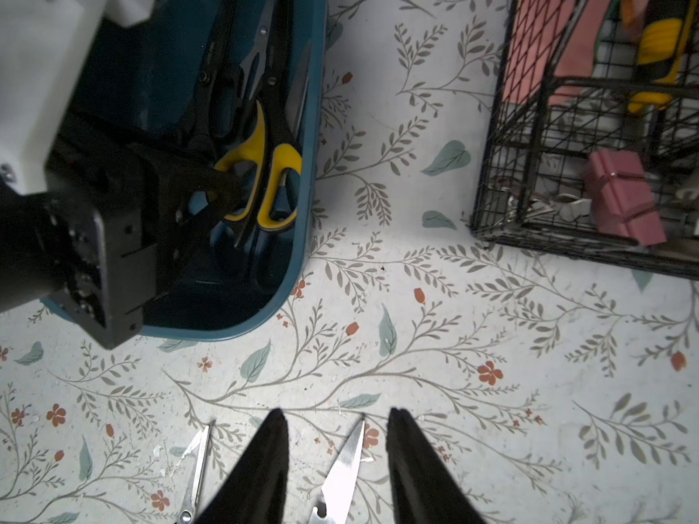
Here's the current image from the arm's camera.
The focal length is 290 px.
- What distance is the scissors near (x=341, y=481) from the robot's fingertips? [metres] No need to be exact.
- About 0.14 metres.
